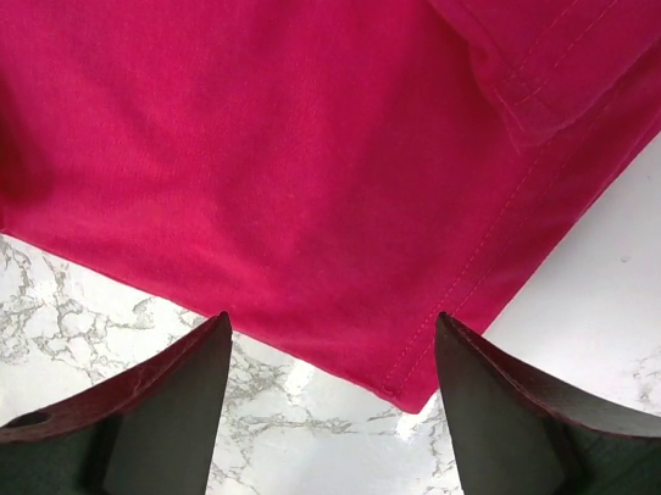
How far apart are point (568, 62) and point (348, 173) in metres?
0.066

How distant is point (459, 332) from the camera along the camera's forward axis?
0.125m

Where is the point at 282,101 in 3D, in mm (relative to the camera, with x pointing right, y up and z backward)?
(-14, 42, -139)

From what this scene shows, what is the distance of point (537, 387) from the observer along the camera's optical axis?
8.8 cm

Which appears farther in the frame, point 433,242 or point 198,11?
point 433,242

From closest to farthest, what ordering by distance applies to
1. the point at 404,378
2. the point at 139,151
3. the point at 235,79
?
the point at 235,79 < the point at 139,151 < the point at 404,378

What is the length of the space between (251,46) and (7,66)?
0.079 m

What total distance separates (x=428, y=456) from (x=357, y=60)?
0.191 m

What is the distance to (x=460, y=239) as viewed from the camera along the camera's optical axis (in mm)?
153

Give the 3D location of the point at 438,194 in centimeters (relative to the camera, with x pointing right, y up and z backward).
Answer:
(3.3, 1.6, -14.6)

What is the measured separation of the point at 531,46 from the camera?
10.6 cm

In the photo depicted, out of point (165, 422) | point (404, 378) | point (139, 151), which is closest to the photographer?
point (165, 422)

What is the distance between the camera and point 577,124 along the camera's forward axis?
0.409 ft

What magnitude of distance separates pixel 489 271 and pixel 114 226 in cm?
13.6

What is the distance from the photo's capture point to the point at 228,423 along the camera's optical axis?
24.9cm

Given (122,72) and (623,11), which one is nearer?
(623,11)

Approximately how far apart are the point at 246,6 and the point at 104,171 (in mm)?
78

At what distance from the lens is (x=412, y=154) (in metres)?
0.140

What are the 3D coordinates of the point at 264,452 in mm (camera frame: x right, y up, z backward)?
(-37, -114, -260)

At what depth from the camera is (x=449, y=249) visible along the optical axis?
0.156 meters

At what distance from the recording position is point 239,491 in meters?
0.294

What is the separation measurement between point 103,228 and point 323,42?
11.0 centimetres
